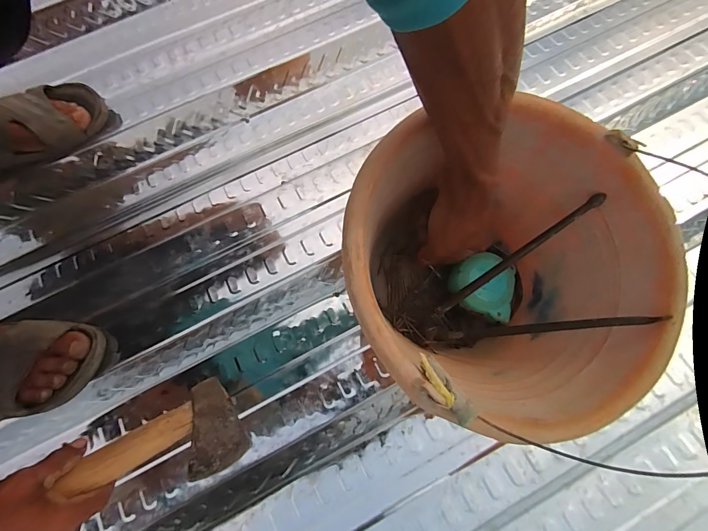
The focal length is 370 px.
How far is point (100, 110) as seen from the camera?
1.743 ft

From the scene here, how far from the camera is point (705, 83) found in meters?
0.567

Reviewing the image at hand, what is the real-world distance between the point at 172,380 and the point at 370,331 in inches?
13.31

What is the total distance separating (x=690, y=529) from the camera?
40.1 cm

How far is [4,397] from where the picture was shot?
1.310 feet

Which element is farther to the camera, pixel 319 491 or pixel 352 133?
pixel 352 133

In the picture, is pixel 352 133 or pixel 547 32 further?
pixel 547 32

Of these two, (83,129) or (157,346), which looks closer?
(157,346)

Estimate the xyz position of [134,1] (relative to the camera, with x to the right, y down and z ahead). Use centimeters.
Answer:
(-41.2, -49.5, 68.5)

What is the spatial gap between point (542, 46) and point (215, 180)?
0.598 metres

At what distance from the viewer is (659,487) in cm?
41.2

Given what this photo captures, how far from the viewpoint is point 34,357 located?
0.408 meters

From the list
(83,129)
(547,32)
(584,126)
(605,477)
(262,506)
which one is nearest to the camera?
(584,126)

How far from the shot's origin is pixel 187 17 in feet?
2.296

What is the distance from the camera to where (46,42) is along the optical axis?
2.178 ft

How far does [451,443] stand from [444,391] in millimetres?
174

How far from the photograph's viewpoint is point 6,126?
0.481 metres

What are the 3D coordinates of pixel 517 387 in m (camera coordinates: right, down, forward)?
(0.152, 0.114, 0.341)

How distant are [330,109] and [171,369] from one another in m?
0.455

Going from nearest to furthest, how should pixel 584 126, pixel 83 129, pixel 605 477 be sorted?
1. pixel 584 126
2. pixel 605 477
3. pixel 83 129

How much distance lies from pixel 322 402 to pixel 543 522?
0.925 feet

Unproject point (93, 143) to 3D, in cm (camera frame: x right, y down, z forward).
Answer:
(-38.4, -17.9, 53.8)

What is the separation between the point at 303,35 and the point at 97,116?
334mm
